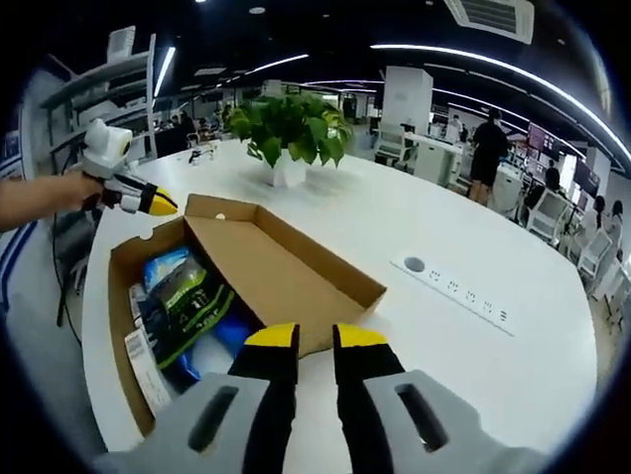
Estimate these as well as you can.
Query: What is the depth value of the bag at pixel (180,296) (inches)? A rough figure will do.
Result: 8 inches
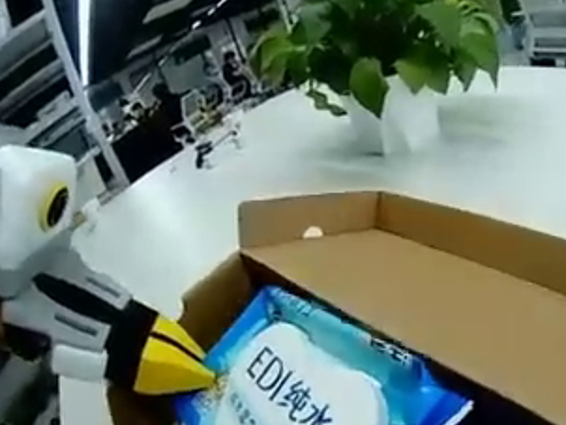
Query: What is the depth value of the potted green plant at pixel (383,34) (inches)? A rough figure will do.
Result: 19 inches
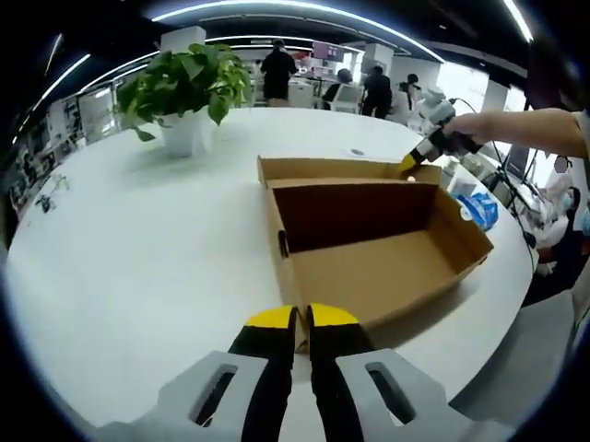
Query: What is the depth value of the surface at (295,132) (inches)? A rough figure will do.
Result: 24 inches
